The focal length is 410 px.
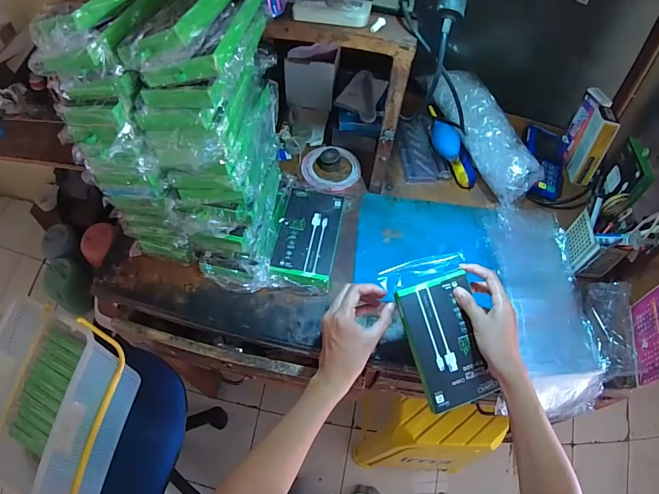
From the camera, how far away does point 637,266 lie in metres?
0.578

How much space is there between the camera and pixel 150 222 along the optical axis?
1.846 ft

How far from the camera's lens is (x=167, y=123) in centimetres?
39.3

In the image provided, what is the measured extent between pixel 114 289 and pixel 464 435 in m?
0.768

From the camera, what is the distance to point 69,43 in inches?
12.27

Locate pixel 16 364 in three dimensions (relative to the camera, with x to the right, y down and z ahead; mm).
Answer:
(-649, 249, 647)

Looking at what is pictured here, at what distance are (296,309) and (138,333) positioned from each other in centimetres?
25.3

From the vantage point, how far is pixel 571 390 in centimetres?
53.4

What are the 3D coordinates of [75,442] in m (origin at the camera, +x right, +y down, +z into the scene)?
(-0.445, 0.345, 0.561)

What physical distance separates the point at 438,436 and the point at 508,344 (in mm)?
489

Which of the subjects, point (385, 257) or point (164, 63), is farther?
point (385, 257)

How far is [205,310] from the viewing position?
22.94 inches

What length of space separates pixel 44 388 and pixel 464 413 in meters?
0.898

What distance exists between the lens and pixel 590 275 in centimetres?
62.7

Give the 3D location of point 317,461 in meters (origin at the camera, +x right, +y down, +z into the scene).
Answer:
(-0.044, 0.676, 1.175)

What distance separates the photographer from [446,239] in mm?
665

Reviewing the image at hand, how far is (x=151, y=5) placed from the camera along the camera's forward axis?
0.377m

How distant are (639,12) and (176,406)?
1208 millimetres

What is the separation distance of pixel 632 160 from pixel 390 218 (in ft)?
1.541
